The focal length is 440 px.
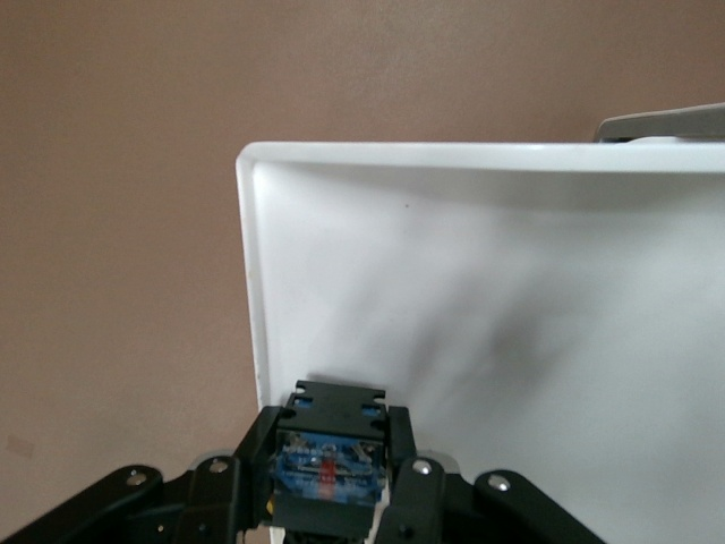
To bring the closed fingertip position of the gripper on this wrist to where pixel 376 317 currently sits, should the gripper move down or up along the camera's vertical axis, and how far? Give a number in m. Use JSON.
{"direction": "up", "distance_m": 0.044}

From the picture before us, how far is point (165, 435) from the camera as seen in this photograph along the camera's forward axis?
458 millimetres

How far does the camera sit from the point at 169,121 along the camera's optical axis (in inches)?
13.96

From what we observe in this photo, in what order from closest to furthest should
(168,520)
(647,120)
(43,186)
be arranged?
(168,520) < (647,120) < (43,186)

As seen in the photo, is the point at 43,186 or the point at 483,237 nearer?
the point at 483,237

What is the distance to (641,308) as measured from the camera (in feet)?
0.473

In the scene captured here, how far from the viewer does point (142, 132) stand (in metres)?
0.360

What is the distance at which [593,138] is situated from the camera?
323 millimetres

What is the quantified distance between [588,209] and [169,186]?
0.341 meters

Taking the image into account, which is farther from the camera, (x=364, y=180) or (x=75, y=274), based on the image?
(x=75, y=274)

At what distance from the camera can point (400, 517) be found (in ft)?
0.299

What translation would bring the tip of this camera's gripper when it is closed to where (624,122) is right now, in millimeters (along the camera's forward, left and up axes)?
(110, -174, 155)

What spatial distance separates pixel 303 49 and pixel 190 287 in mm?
225

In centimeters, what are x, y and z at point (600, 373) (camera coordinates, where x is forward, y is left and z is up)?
(14.8, -8.0, -3.4)

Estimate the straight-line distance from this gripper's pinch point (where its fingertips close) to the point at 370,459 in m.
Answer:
0.032

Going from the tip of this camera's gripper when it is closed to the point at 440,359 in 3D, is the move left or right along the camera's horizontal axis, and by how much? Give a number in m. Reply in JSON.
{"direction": "right", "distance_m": 0.038}

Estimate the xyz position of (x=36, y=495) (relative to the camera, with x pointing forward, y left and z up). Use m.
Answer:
(0.509, 0.385, -0.260)

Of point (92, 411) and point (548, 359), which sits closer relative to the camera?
point (548, 359)

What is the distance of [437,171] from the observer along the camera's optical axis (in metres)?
0.139

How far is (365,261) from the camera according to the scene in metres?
0.146

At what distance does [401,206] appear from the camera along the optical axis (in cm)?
14.1

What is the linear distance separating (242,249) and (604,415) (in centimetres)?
30.7

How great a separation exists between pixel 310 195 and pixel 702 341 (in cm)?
14.1

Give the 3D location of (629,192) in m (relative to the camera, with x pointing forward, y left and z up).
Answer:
(0.129, -0.079, 0.024)

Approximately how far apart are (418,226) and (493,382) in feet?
0.217

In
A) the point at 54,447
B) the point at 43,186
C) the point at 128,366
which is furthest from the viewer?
the point at 54,447

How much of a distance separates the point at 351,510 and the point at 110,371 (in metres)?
0.396
